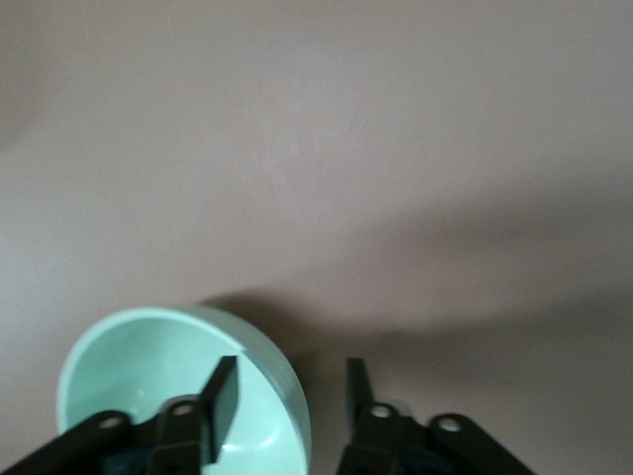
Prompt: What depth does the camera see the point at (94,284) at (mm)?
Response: approx. 255 mm

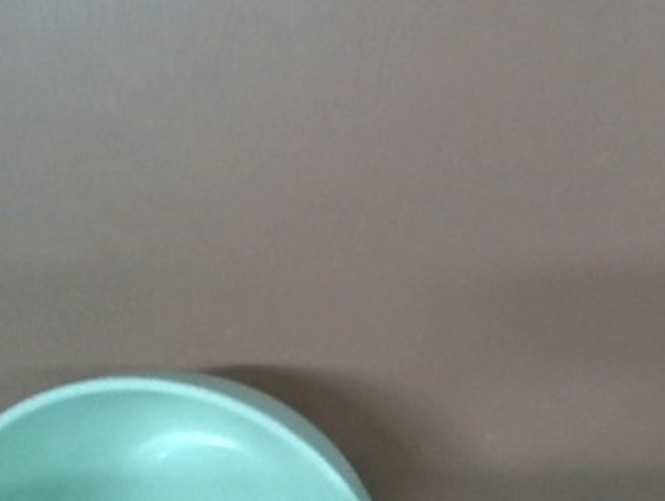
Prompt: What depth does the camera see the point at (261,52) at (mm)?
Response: approx. 262 mm

